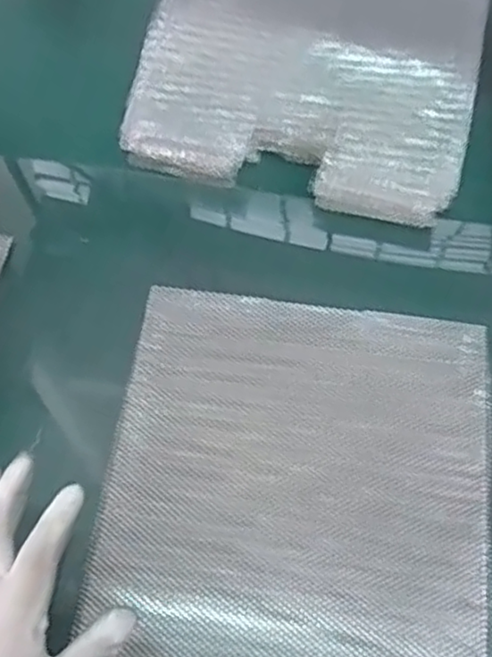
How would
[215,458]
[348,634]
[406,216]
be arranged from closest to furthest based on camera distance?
[348,634], [215,458], [406,216]

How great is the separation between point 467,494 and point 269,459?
14.7 cm

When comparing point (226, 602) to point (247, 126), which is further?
point (247, 126)

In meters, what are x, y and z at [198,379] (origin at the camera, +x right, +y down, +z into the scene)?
(-0.036, 0.041, 0.540)

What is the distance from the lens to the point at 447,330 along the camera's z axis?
0.563 meters

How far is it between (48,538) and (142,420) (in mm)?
152

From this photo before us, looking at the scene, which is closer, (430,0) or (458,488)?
(458,488)

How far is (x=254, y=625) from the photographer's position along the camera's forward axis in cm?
46.2

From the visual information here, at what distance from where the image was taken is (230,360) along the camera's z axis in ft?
1.805

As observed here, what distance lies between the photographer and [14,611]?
36.0 cm

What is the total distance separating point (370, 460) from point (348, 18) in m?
0.386

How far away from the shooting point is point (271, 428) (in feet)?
1.717

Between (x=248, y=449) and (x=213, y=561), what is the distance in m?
0.086

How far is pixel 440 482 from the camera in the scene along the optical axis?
0.504m

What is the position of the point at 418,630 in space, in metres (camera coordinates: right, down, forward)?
(0.117, 0.205, 0.455)

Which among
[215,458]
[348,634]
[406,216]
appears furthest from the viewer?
[406,216]

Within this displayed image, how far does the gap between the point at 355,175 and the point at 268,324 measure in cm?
14.8

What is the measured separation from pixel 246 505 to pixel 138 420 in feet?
0.329

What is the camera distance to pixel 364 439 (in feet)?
1.716

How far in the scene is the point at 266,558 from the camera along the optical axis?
481 millimetres

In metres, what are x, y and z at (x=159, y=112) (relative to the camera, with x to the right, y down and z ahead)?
(-0.073, -0.180, 0.615)

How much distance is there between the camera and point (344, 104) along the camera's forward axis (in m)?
0.610

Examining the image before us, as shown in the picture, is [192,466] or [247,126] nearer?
[192,466]
